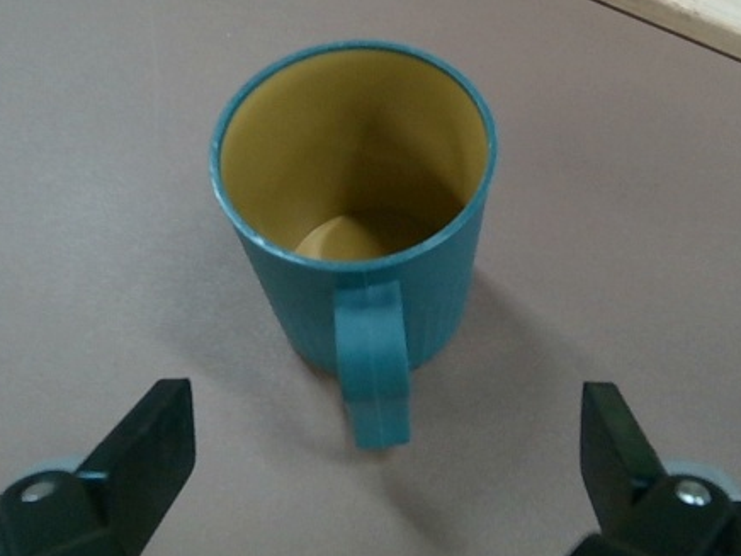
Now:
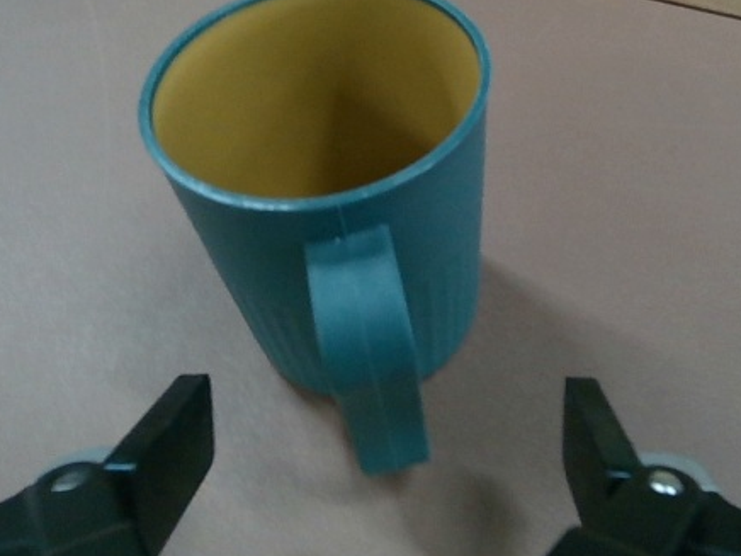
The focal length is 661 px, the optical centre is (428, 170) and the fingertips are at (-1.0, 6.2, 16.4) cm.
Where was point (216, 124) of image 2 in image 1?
[263, 153]
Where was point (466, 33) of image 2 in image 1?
[480, 114]
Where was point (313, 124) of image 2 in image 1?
[342, 148]
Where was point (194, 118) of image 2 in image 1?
[247, 152]
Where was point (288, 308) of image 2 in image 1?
[311, 318]
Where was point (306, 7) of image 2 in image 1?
[345, 65]
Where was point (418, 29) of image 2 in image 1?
[438, 94]
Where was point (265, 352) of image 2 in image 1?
[286, 334]
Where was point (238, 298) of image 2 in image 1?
[272, 300]
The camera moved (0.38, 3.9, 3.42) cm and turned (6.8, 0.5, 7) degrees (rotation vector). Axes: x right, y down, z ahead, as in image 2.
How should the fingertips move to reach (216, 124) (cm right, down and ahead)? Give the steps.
Same point in image 1: (263, 153)
Lens distortion: small
With the camera's turn undone = (263, 153) rotated by (-6.8, -0.5, -7) degrees = (260, 252)
Parallax in y = 252 - 124 = 128 px
Pixels from centre = 252 - 170 = 82 px
Depth = (focal length × move down - pixels from centre × move ahead) / parallax = (661 × 3.9 - 82 × 3.42) / 128 = (2577.9 - 280.44) / 128 = 2297.46 / 128 = 17.9 cm
Right of the camera = (x - centre x) × depth / focal length = (216 - 428) × 17.9 / 661 = -5.7 cm
Down from the camera = (y - centre y) × depth / focal length = (124 - 170) × 17.9 / 661 = -1.2 cm
Offset = (right, down, depth) - fingertips = (-5.7, -1.2, 17.9) - (-1.0, 6.2, 16.4) = (-4.7, -7.4, 1.5) cm
Between the fingers? no
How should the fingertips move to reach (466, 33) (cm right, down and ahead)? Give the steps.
Same point in image 1: (480, 114)
Lens distortion: small
With the camera's turn undone = (480, 114) rotated by (-6.8, -0.5, -7) degrees = (472, 187)
Parallax in y = 187 - 33 = 154 px
Pixels from centre = 187 - 170 = 17 px
Depth = (focal length × move down - pixels from centre × move ahead) / parallax = (661 × 3.9 - 17 × 3.42) / 154 = (2577.9 - 58.14) / 154 = 2519.76 / 154 = 16.4 cm
Right of the camera = (x - centre x) × depth / focal length = (466 - 428) × 16.4 / 661 = 0.9 cm
Down from the camera = (y - centre y) × depth / focal length = (33 - 170) × 16.4 / 661 = -3.4 cm
Offset = (right, down, depth) - fingertips = (0.9, -3.4, 16.4) - (-1.0, 6.2, 16.4) = (1.9, -9.6, 0.0) cm
Between the fingers? no
